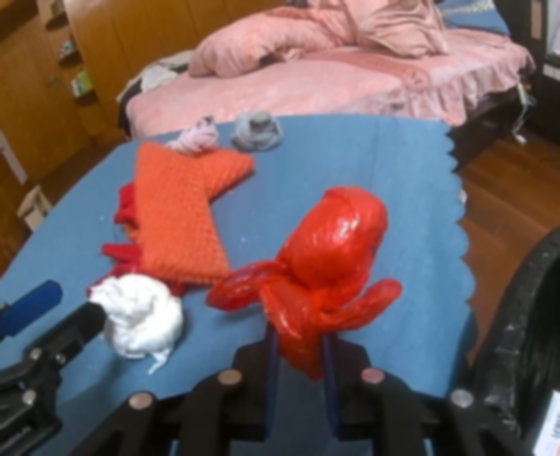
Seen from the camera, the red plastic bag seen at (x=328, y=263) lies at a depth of 10.5 cm.
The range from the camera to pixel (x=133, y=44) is 221.0 cm.
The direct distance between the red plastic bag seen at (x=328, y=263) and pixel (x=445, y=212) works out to 15.9 cm.
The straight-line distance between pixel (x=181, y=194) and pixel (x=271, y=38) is 88.6 cm.
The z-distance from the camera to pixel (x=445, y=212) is 21.1 cm.
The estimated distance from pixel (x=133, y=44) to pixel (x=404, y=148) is 305.3 cm.
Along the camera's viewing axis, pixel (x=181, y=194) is 22.2 cm out.
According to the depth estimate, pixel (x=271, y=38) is 85.1 cm from the camera.
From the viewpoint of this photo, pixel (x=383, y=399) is 6.0 cm away.
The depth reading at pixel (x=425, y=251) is 18.3 cm.
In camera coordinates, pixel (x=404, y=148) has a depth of 28.0 cm.
